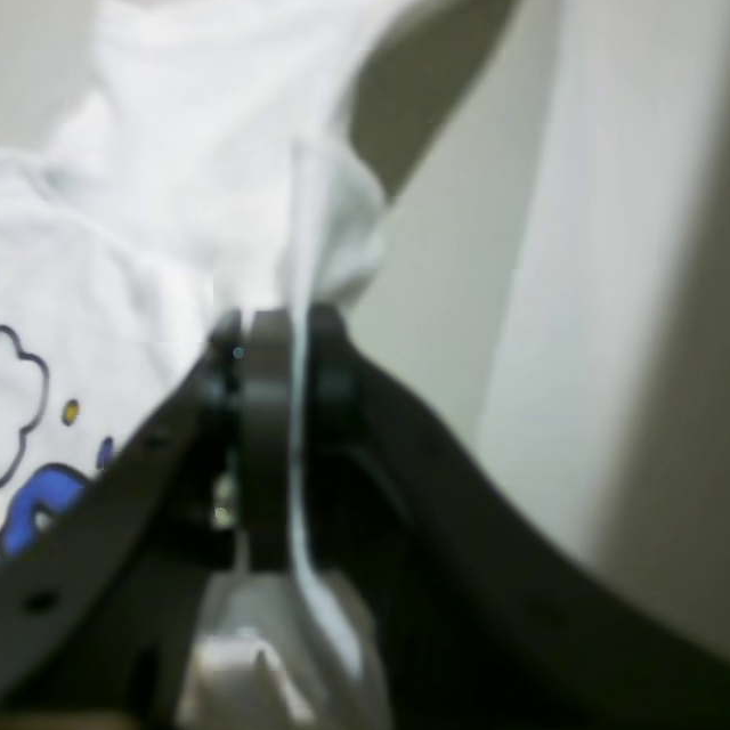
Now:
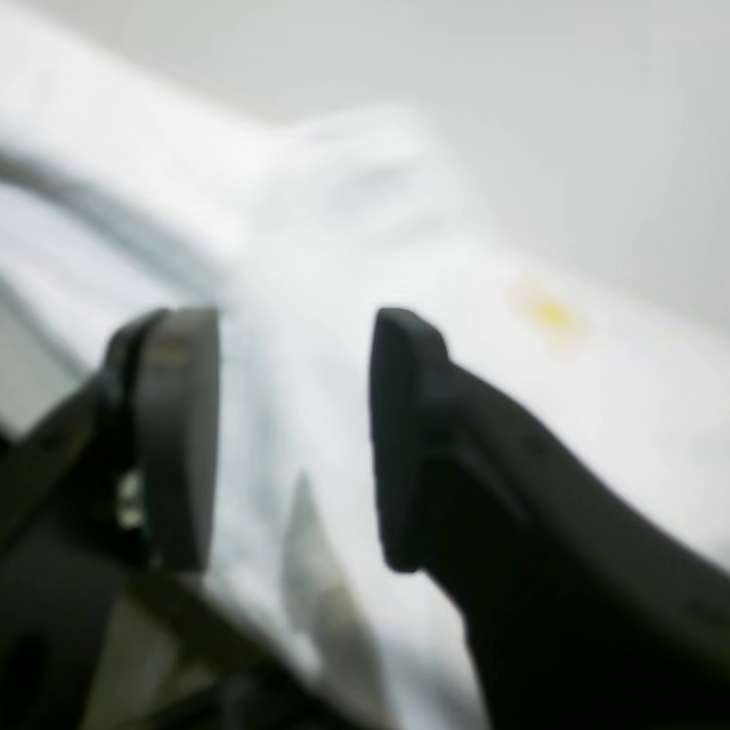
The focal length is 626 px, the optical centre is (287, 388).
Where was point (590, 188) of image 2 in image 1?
hidden
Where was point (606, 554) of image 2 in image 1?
on the gripper
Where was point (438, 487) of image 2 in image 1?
on the gripper
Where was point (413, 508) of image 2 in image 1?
on the gripper
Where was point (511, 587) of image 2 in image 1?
on the gripper
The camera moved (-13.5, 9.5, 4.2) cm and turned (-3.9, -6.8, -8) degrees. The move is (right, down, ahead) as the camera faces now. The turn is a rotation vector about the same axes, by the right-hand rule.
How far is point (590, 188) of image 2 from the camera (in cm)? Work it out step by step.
Same point in image 1: hidden, so can't triangulate
Estimated depth ≈ 20.2 cm
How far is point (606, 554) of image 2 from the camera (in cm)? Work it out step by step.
Same point in image 1: it moves with the camera, so can't triangulate
Estimated depth ≈ 6.0 cm
